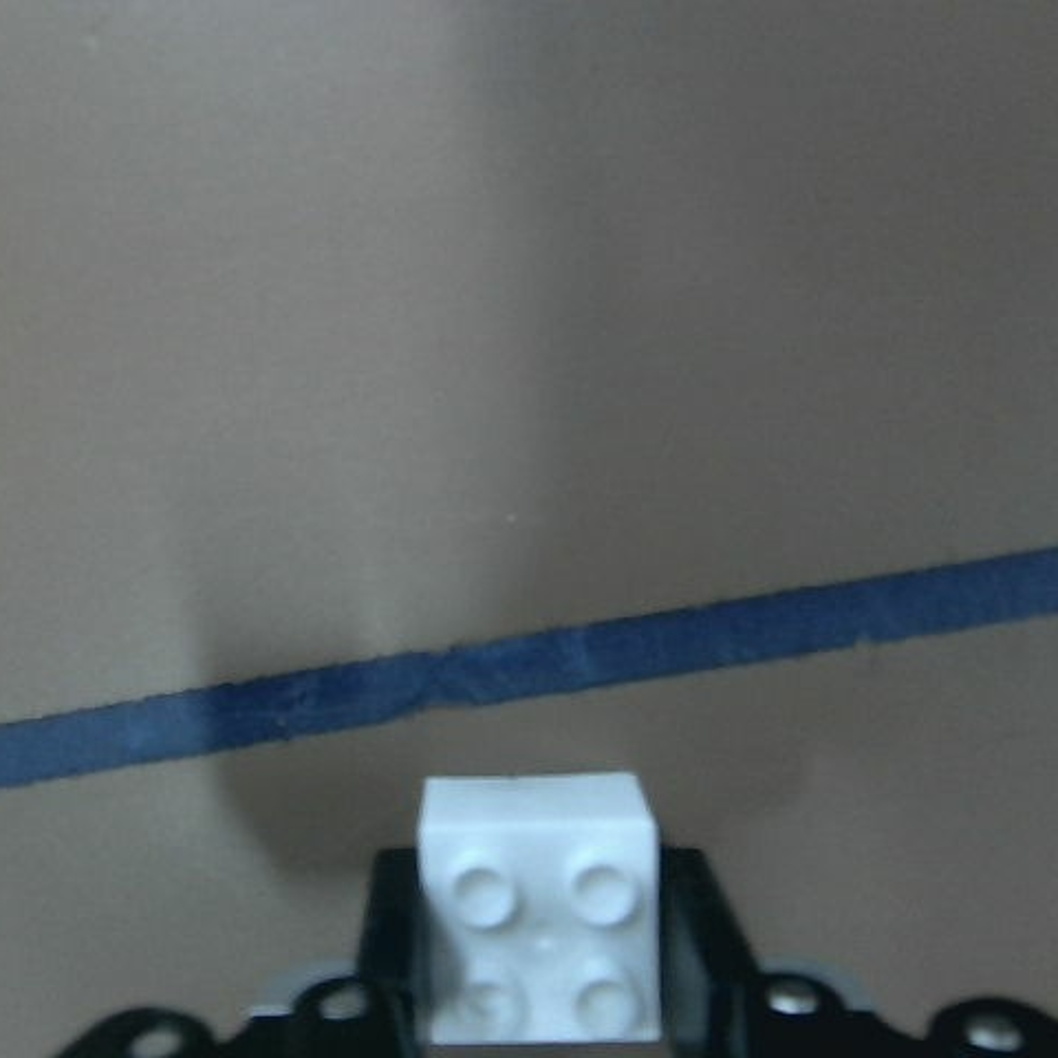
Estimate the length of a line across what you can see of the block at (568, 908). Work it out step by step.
Real size ~ 3.2 cm
Edges: (431, 910), (658, 907)
Size in pixels = sqrt((658 - 431)**2 + (910 - 907)**2) = 227 px
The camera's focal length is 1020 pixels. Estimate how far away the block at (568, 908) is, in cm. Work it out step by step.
Depth = focal length * real size / size in pixels = 1020 * 3.2 / 227 = 14.4 cm
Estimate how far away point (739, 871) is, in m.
0.17
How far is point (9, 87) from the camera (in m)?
0.16
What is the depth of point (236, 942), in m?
0.17
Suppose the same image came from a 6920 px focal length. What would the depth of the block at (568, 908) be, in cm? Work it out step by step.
Depth = focal length * real size / size in pixels = 6920 * 3.2 / 227 = 97.6 cm
